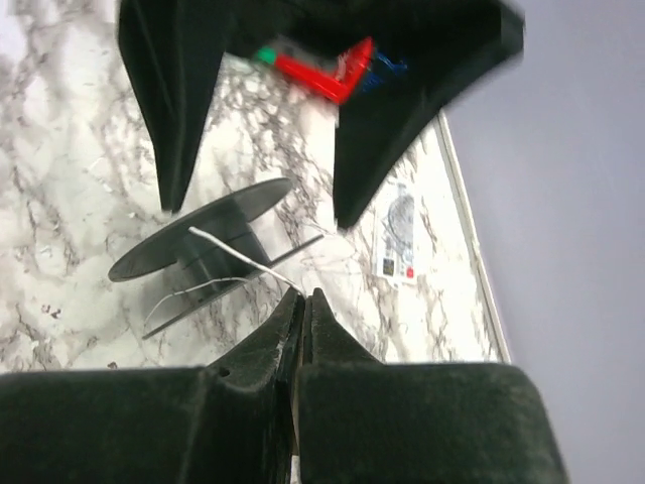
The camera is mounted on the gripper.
Input: In terms of depth, which comes first from the camera: the spot at pixel (134, 84) or the spot at pixel (412, 287)? Format: JSON
Output: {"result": "spot at pixel (134, 84)"}
Input: What distance is the spot at pixel (599, 280) from the camera at, in inches? Format: JSON
Output: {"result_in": 21.9}
Input: What distance separates the spot at pixel (467, 369) from the spot at pixel (134, 84), in inches? Format: JSON
Output: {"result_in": 6.7}
Input: Depth reading at the spot at pixel (482, 76), in inches? Format: JSON
Output: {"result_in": 6.9}
Input: Tell me by how much the spot at pixel (320, 132) is farther from the camera than the spot at pixel (130, 349). Give it in inches. Format: JSON
Output: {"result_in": 7.4}
Input: How far into the scene is the spot at pixel (467, 369), counting from the camera, in inches? Format: JSON
Output: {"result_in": 1.3}
Input: what is distance between the spot at pixel (412, 287) and the spot at pixel (320, 132)
Give it in inches. Format: JSON
Output: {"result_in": 11.2}
